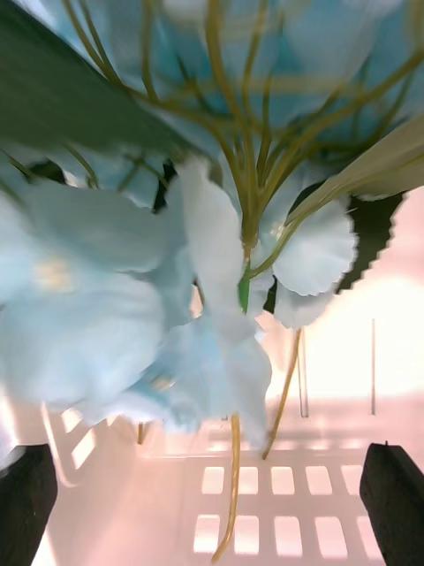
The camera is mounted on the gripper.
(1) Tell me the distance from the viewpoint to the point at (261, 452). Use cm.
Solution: 26.2 cm.
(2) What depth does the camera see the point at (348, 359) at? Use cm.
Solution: 23.9 cm.
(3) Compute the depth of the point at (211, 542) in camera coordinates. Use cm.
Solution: 21.0 cm.
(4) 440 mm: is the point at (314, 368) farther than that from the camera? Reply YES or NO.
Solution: NO.
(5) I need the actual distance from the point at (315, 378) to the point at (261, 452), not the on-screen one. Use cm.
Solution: 7.3 cm.
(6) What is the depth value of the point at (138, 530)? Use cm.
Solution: 22.2 cm.
